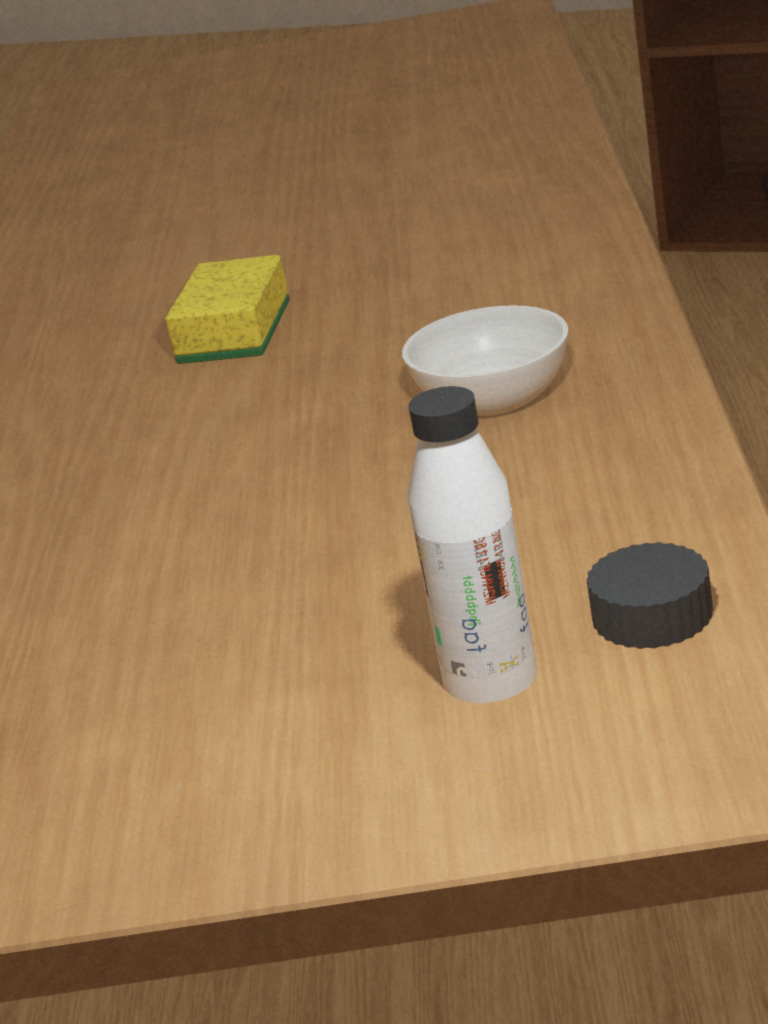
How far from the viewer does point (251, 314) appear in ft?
4.20

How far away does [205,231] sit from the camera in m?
1.55

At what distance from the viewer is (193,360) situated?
1.30 metres

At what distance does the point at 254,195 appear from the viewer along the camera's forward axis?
5.287 feet

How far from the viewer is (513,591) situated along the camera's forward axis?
85.7cm

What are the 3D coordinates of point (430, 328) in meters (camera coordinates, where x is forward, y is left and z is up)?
(1.182, -0.030, 0.117)

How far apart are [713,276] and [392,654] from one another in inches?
80.27

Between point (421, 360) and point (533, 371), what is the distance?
91 millimetres

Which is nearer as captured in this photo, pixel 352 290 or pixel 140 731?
pixel 140 731

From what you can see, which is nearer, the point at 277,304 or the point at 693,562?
the point at 693,562

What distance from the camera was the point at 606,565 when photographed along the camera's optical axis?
92.0 centimetres

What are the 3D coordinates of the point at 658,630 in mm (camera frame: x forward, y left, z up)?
(888, -132, -57)

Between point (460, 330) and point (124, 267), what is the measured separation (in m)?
0.42

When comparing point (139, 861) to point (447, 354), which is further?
point (447, 354)

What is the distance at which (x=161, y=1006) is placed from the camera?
163.8cm

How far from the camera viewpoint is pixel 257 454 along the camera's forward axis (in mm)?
1157

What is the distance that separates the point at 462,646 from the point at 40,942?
0.764 ft
